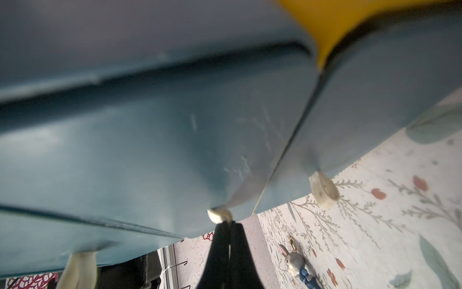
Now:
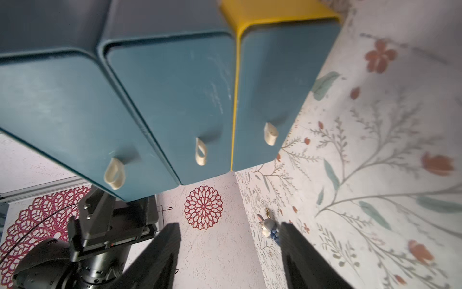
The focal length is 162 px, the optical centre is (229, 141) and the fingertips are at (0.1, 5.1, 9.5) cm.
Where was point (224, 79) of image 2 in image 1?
[267, 146]
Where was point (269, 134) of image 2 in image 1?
[323, 193]
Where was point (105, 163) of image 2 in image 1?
[62, 262]
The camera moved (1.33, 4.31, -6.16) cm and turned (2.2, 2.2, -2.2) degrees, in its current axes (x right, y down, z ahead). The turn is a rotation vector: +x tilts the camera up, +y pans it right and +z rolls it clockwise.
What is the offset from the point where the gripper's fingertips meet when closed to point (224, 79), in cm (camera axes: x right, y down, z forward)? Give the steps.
In image 1: (267, 146)
Lens distortion: small
Corrected for the turn = (267, 146) rotated by (-2.2, -2.2, 2.2) degrees = (260, 153)
Parallax in y = 153 - 79 = 74 px
Pixels from centre = 153 - 141 = 12 px
Depth = (focal length * move down - pixels from centre * move ahead) / parallax = (162 * 4.31 - 12 * (-6.16)) / 74 = (698.22 - (-73.92)) / 74 = 772.14 / 74 = 10.4 cm
Right of the camera ≈ -0.3 cm
Down from the camera ≈ -3.7 cm
Offset = (right, down, depth) - fingertips = (-0.3, -3.7, 10.4) - (0.1, 5.1, 9.5) = (-0.4, -8.8, 0.9) cm
Would the fingertips close on that exact spot? no
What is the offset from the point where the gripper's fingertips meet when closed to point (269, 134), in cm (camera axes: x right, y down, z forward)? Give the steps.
In image 1: (323, 193)
Lens distortion: small
Corrected for the turn = (323, 193) rotated by (-2.2, -2.2, 2.2) degrees = (314, 202)
Parallax in y = 202 - 134 = 68 px
Pixels from centre = 202 - 141 = 61 px
Depth = (focal length * move down - pixels from centre * move ahead) / parallax = (162 * 4.31 - 61 * (-6.16)) / 68 = (698.22 - (-375.76)) / 68 = 1073.98 / 68 = 15.8 cm
Right of the camera = (x - centre x) * depth / focal length = (269 - 229) * 15.8 / 162 = 3.9 cm
Down from the camera = (y - centre y) * depth / focal length = (134 - 141) * 15.8 / 162 = -0.7 cm
Offset = (right, down, depth) - fingertips = (3.9, -0.7, 15.8) - (0.1, 5.1, 9.5) = (3.8, -5.8, 6.3) cm
Would the fingertips close on that exact spot? no
